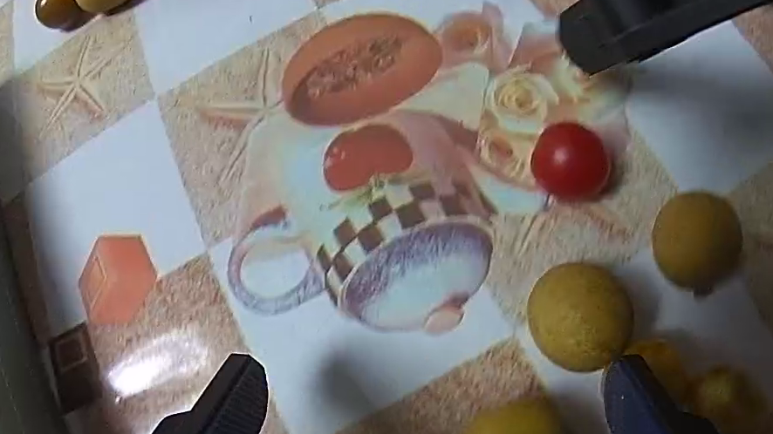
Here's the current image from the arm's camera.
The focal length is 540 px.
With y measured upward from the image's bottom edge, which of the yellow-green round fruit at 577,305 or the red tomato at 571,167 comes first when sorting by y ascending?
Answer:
the yellow-green round fruit
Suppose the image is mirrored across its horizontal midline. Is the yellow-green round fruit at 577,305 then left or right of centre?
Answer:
right
